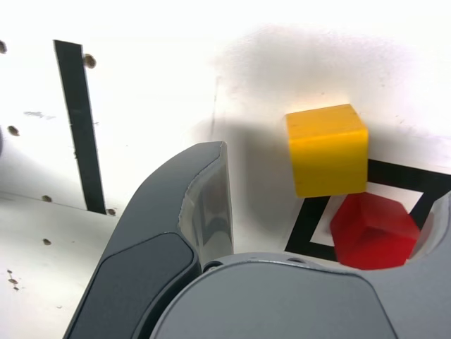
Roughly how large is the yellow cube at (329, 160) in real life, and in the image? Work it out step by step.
Physical span ≈ 5.4 cm
Endpoints: (325, 108), (333, 194)
Span in the image = √((333 − 325)² + (194 − 108)²) = 86 px
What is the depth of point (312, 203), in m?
0.218
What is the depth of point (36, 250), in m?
0.308
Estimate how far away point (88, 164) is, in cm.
23.0
